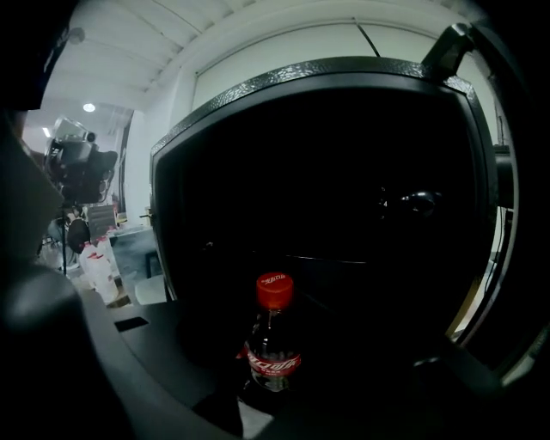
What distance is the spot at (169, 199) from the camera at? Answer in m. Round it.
0.16 m
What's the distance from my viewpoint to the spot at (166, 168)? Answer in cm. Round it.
14 cm
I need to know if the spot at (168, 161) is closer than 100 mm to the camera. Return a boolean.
false
